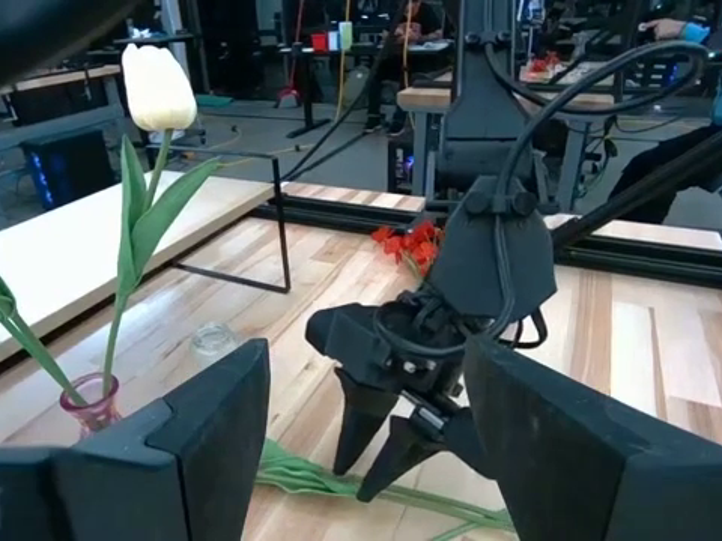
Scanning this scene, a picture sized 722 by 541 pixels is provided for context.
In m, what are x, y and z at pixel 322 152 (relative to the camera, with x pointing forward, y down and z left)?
(4.085, -0.990, 0.328)

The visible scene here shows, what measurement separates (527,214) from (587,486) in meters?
0.214

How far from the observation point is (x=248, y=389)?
0.271ft

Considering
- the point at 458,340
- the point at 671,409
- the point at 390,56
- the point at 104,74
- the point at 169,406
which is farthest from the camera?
the point at 390,56

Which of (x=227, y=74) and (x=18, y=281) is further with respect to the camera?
(x=227, y=74)

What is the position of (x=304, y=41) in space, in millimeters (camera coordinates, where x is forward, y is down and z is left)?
(4437, -2100, 521)

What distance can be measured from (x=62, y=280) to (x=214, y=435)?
383mm

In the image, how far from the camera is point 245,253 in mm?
744

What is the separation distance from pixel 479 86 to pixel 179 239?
0.936 ft

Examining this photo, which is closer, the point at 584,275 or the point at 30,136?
the point at 584,275

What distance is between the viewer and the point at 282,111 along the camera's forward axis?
5.236 meters

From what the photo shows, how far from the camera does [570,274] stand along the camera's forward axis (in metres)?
0.667

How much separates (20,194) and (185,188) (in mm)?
3962

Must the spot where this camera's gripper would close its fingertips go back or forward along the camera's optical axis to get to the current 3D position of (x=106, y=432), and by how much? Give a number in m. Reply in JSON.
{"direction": "back", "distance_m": 0.048}

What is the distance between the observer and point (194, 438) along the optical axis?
6.1 cm

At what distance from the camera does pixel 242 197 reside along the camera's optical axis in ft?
1.770

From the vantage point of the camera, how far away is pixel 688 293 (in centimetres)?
61.8

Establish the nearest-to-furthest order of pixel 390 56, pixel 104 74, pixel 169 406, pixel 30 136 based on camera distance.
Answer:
pixel 169 406 → pixel 30 136 → pixel 104 74 → pixel 390 56

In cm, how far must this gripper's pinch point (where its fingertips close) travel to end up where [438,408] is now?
22.5

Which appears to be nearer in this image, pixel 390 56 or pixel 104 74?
pixel 104 74

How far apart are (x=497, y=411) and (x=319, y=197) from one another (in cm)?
86.8

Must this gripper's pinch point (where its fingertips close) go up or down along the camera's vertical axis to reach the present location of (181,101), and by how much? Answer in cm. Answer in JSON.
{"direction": "up", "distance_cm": 11.4}

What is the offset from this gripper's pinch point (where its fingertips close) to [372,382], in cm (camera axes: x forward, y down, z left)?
(19.7, 5.0, -0.4)

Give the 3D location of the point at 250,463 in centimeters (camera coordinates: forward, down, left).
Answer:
(8.6, 3.5, 2.0)

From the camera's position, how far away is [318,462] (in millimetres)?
399

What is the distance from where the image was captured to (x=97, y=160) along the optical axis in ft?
10.770

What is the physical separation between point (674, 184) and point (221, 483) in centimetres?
67.4
